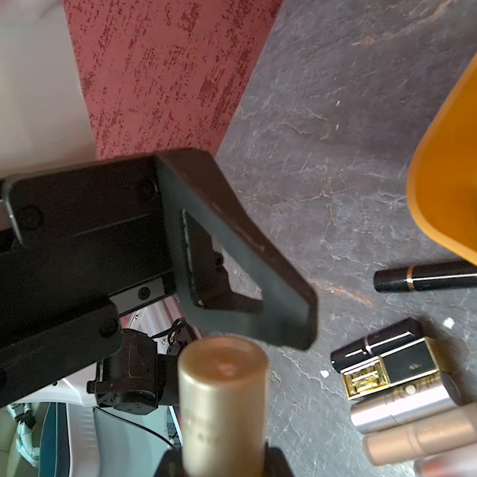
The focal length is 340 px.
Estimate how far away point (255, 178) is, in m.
0.496
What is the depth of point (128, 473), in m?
0.617
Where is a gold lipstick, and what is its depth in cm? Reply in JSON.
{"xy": [223, 394], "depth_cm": 7.0}
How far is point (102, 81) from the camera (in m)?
0.550
